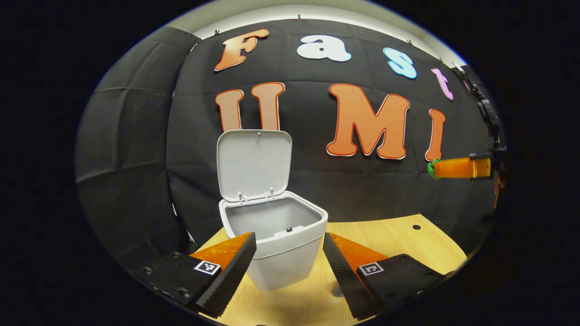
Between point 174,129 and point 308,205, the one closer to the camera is point 308,205.
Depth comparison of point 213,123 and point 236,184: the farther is point 213,123.
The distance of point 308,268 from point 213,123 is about 0.724 metres.
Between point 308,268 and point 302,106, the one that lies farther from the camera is point 302,106.
